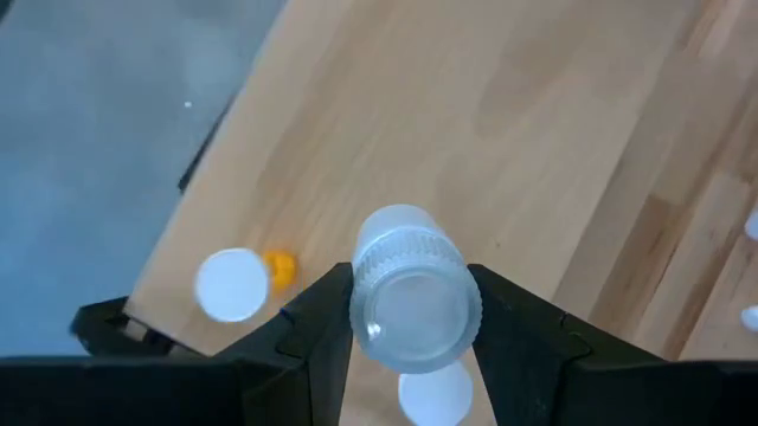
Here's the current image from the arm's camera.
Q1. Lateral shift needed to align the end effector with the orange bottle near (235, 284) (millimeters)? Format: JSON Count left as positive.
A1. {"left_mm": 63}

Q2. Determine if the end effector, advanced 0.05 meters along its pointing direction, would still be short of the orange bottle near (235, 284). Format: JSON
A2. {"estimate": false}

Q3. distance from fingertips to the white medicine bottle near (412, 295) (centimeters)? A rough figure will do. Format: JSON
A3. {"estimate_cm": 2}

